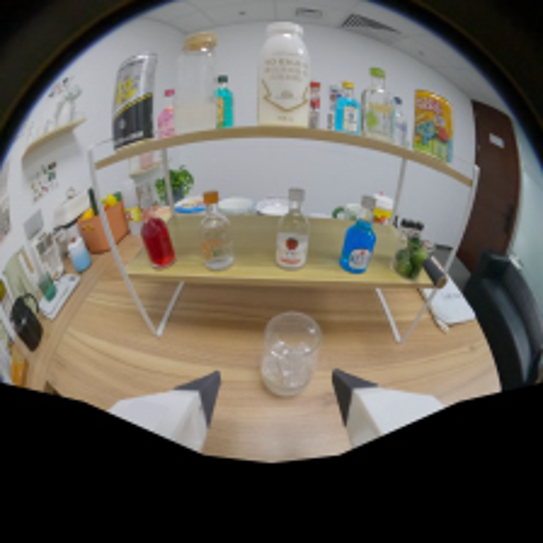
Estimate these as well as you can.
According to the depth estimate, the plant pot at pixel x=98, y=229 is 53.2 centimeters from the camera.
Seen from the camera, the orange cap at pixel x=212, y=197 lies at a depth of 21.7 centimeters.
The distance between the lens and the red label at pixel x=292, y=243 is 24.1 centimeters.
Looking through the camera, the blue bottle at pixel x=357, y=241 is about 23.7 centimeters away.
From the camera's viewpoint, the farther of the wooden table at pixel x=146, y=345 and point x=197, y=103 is the wooden table at pixel x=146, y=345.
